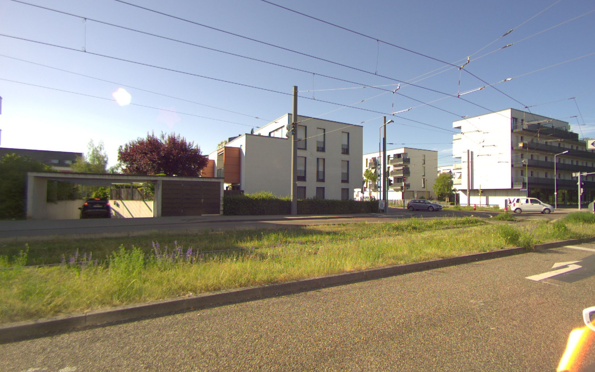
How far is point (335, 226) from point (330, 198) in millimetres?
13235

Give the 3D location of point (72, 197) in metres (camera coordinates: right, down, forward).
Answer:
(-20.17, 0.97, 27.74)

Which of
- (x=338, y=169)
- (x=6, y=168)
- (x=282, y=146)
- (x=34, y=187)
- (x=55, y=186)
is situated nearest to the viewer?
(x=34, y=187)

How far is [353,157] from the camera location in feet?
110

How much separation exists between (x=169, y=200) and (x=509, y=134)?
185 feet

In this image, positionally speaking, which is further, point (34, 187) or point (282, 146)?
point (282, 146)

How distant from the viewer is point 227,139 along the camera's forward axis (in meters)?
34.0

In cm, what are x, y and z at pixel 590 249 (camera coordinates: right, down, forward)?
(784, 163, 816)

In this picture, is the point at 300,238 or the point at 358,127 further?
the point at 358,127

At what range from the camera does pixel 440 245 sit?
25.5 ft

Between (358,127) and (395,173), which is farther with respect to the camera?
(395,173)

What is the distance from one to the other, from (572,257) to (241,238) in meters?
8.70

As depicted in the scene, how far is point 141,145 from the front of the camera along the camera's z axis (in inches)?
1076

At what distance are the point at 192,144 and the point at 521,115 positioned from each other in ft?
186

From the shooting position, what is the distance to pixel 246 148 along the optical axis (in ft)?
88.3

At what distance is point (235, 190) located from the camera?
2636 cm

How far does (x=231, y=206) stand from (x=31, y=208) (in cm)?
1123

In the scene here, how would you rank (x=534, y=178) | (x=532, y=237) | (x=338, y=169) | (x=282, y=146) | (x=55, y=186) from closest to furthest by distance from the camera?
1. (x=532, y=237)
2. (x=55, y=186)
3. (x=282, y=146)
4. (x=338, y=169)
5. (x=534, y=178)

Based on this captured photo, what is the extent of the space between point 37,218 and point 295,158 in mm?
19335

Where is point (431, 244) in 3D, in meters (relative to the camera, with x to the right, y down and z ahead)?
(3.37, 1.42, 7.70)

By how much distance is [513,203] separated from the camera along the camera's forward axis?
32286 millimetres

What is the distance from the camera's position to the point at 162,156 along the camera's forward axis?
26211mm

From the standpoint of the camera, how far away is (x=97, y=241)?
9.17m
